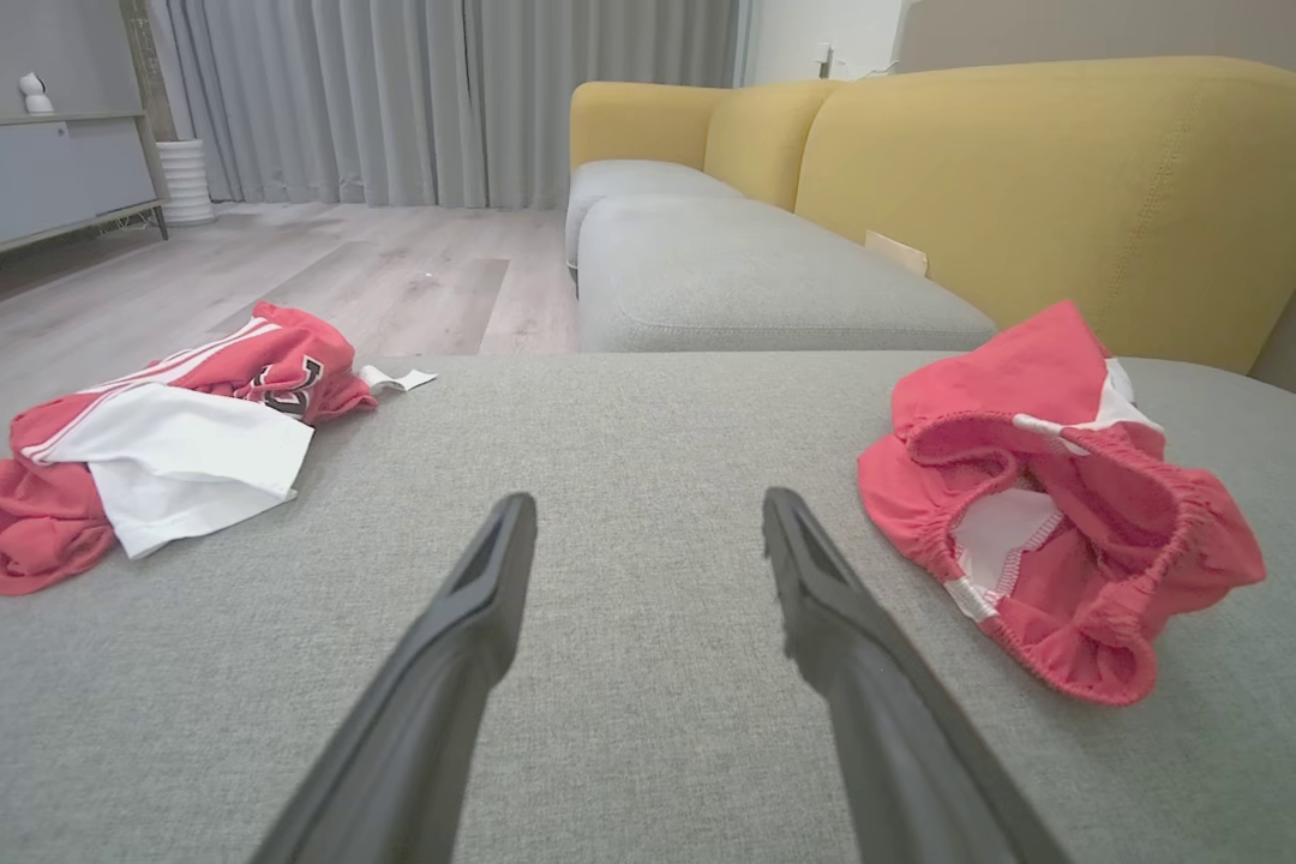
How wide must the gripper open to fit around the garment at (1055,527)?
4.6 in

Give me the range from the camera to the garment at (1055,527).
Around 9.9 in.

